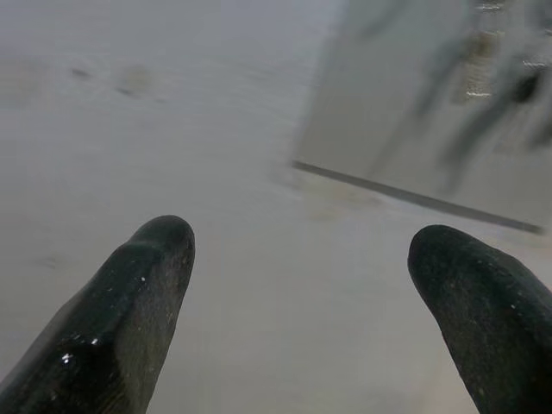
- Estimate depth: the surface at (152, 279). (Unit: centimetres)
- 7.0 centimetres
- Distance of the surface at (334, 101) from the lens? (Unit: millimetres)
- 303 millimetres
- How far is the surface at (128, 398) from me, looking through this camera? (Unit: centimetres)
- 6.4 centimetres
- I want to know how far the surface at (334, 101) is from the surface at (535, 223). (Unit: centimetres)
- 25.7 centimetres
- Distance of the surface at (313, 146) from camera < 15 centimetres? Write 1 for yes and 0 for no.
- 0
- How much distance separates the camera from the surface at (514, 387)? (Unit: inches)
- 2.5 inches
